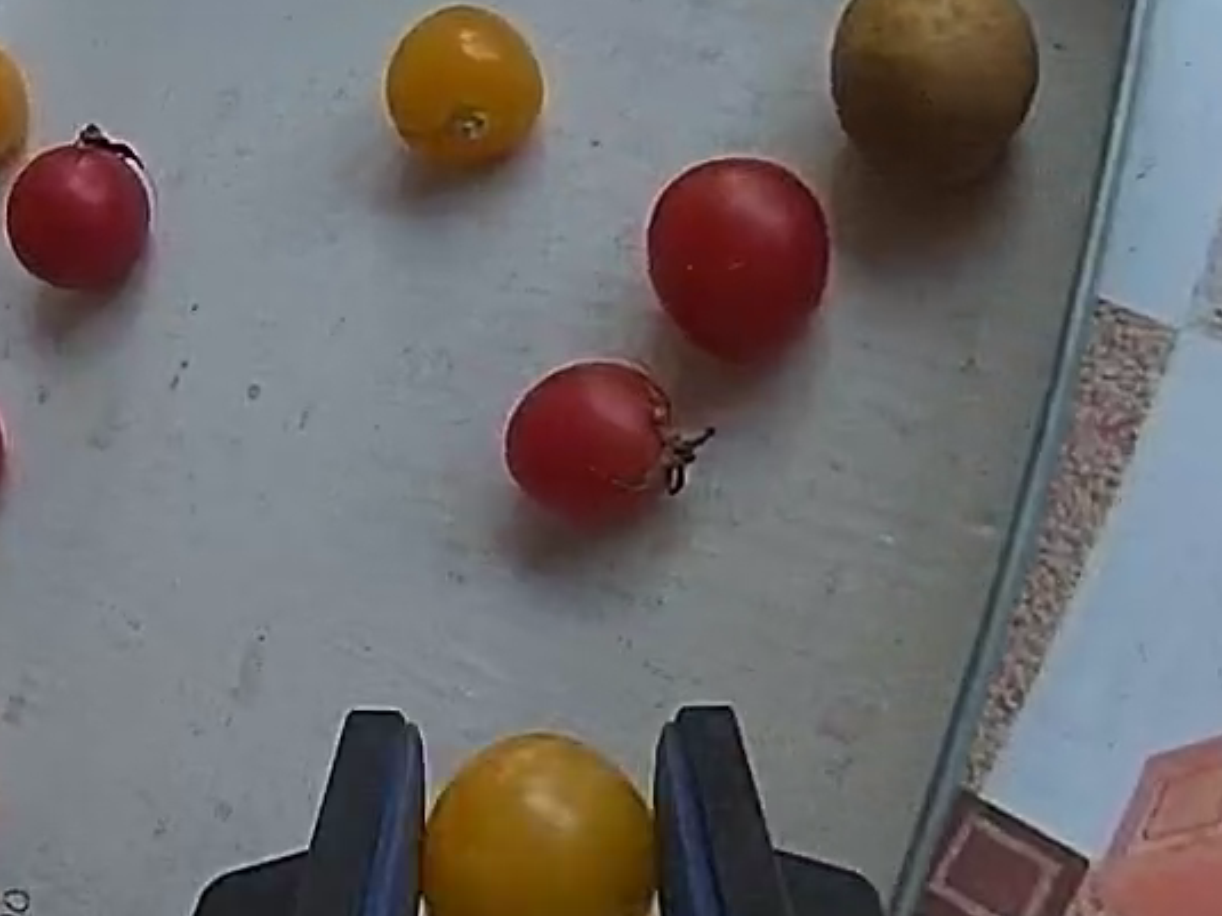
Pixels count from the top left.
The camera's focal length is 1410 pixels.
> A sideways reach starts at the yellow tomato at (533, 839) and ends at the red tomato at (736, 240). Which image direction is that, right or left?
Right
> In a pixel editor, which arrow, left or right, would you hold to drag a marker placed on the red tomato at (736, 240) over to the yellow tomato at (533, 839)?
Left
